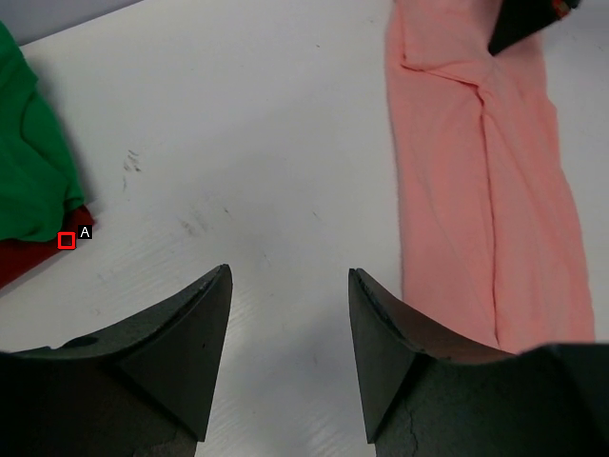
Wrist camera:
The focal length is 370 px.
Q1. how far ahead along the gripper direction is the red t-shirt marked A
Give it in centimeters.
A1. 11.2

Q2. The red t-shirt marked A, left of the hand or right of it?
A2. left

